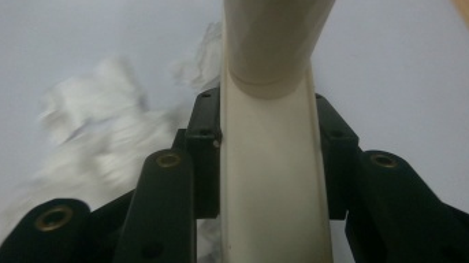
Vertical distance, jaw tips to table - 5.5 cm
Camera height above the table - 15.7 cm
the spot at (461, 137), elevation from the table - 0.0 cm
